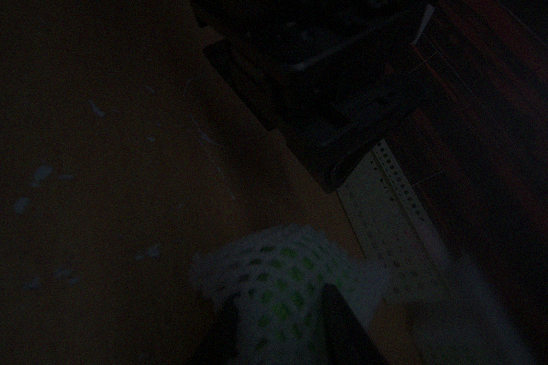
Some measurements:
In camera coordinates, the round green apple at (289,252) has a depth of 0.099 m.
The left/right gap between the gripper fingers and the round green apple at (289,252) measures 0.004 m right.
